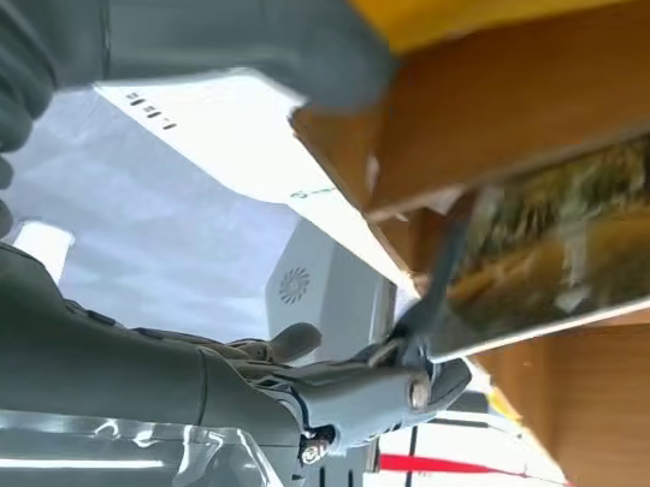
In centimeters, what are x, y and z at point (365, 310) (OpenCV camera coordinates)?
(10.0, 16.4, 126.0)

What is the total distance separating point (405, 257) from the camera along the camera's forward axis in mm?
155

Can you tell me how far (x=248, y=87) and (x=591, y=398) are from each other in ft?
0.581

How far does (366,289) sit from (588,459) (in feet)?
3.552

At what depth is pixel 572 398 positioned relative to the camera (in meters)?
0.203

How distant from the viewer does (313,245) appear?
1262 millimetres

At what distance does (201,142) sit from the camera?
21.8cm

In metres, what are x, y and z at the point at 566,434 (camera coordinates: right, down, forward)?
(0.096, 0.076, 0.199)

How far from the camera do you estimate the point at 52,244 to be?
281.9 centimetres

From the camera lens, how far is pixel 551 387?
0.686 feet

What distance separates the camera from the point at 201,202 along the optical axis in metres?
2.153

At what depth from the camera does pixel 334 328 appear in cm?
118.4

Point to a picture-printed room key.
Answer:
[620, 229]
